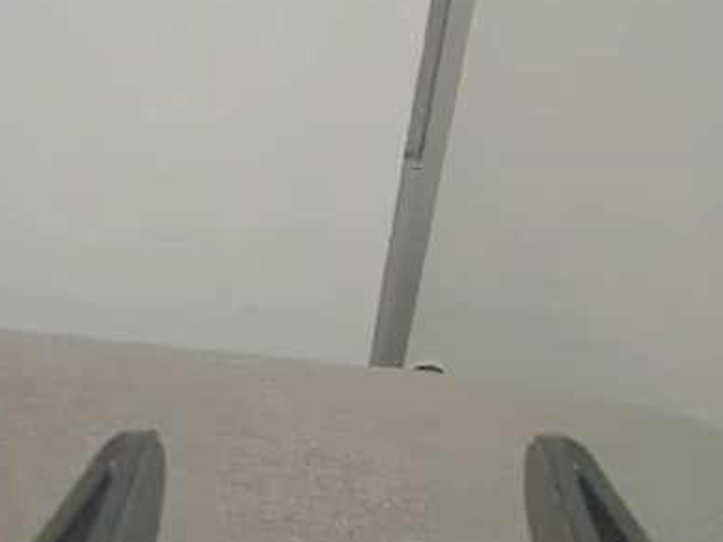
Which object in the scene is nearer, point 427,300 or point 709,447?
point 709,447

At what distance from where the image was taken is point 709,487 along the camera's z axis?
1.582 feet

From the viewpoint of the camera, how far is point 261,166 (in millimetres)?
704

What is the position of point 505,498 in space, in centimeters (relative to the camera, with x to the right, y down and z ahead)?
(6.5, 10.5, 42.2)

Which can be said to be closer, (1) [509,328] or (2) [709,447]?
(2) [709,447]

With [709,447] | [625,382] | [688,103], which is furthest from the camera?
[625,382]

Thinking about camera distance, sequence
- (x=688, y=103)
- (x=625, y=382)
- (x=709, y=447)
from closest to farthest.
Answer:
(x=709, y=447) < (x=688, y=103) < (x=625, y=382)

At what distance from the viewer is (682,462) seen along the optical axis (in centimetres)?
50.8

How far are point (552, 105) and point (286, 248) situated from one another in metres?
0.245

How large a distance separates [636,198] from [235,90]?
0.352m

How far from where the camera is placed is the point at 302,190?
28.11 inches

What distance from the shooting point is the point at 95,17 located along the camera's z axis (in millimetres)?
653

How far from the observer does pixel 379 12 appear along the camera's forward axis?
671mm

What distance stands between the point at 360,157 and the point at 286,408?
0.969 feet

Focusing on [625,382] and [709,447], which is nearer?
[709,447]

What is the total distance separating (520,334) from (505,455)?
390 mm

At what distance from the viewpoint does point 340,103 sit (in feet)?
2.271

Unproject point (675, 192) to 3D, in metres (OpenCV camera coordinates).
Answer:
(0.265, -0.065, 0.797)

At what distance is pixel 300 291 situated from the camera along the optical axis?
2.447 ft

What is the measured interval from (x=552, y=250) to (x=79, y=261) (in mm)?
397

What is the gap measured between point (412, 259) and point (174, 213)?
8.15 inches

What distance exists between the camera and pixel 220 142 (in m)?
0.694

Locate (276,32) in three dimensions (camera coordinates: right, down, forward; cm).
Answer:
(-6.2, -17.1, 66.9)
